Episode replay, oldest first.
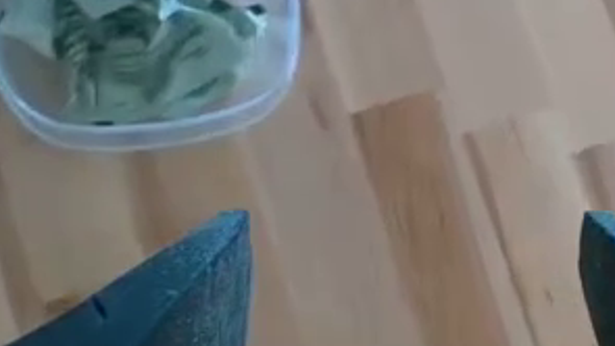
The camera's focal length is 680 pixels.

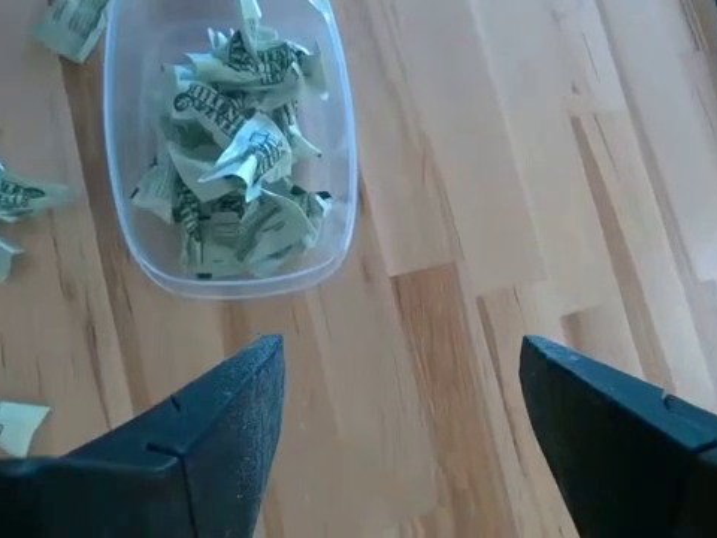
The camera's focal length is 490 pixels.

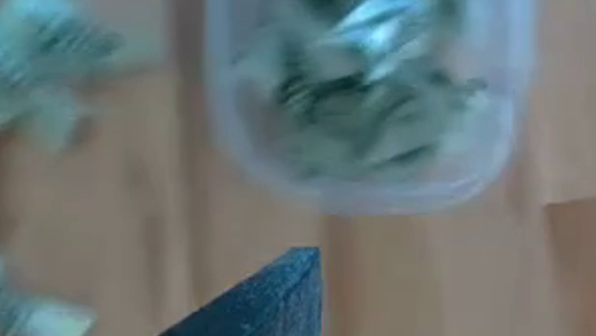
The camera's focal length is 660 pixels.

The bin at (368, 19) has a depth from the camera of 20.8 centimetres.
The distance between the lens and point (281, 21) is 22.4 centimetres.
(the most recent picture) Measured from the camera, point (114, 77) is 24.8 centimetres away.
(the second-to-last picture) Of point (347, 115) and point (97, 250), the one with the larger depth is point (347, 115).
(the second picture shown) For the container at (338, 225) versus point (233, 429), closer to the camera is point (233, 429).
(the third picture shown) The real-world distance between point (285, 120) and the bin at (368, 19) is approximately 4.6 centimetres.
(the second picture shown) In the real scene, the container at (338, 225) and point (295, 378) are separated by 8.0 centimetres, point to point.
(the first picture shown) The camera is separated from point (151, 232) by 24.3 centimetres.
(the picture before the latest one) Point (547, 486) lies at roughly 25.2 centimetres from the camera.
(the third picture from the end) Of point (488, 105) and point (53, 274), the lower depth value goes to point (53, 274).
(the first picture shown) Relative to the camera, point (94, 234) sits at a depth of 23.9 centimetres.
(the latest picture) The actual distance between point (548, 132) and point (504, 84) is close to 2.6 centimetres.
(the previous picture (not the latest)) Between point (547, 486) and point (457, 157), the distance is 18.3 centimetres.
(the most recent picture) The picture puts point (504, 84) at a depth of 24.5 centimetres.
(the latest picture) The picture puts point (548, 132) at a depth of 24.2 centimetres.
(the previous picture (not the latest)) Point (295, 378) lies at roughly 23.3 centimetres from the camera.
